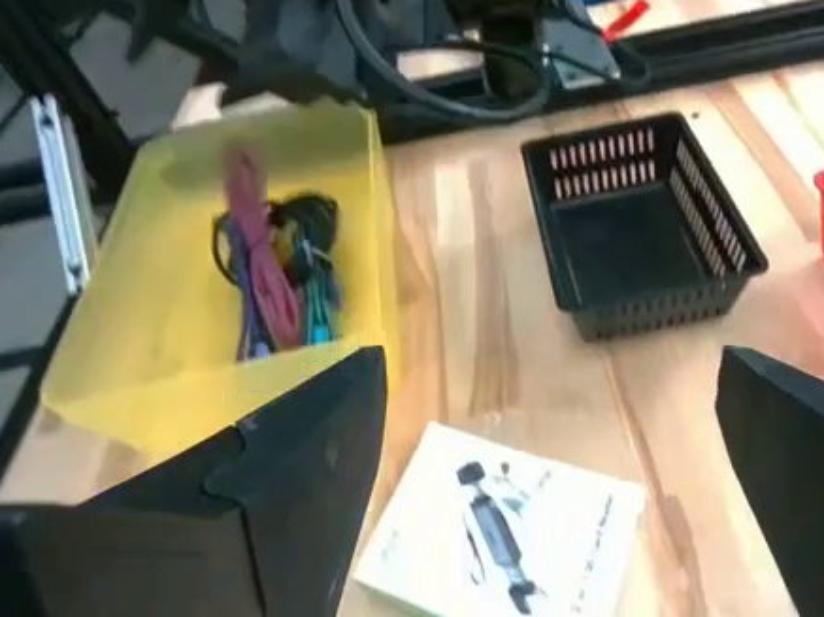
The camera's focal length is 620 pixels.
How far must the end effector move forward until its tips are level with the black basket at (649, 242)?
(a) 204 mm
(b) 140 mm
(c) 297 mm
(c) 297 mm
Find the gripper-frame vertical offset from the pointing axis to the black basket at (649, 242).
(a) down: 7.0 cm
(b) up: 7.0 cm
(a) down: 7.0 cm
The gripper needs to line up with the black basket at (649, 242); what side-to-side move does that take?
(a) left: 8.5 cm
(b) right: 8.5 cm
(b) right: 8.5 cm
